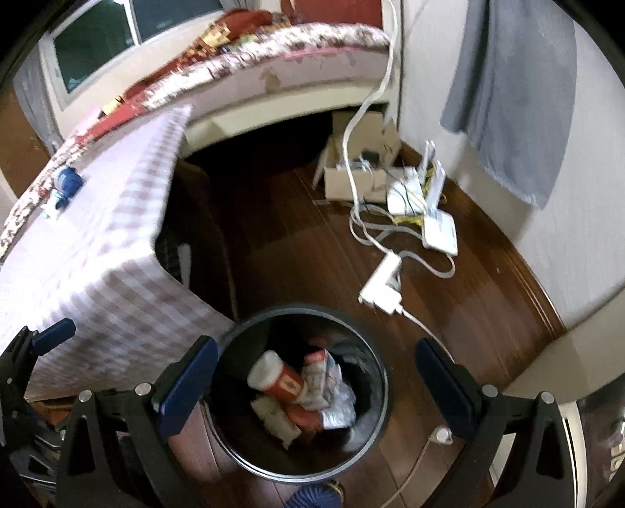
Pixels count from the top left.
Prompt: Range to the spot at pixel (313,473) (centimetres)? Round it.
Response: 20 centimetres

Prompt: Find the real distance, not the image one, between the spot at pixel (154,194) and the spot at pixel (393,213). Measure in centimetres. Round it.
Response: 63 centimetres

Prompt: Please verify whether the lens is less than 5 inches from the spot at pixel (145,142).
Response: No

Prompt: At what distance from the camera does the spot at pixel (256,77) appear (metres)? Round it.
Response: 0.49 metres

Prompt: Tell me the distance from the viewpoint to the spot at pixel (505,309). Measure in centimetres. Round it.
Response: 49 centimetres

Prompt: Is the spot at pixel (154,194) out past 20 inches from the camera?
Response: No

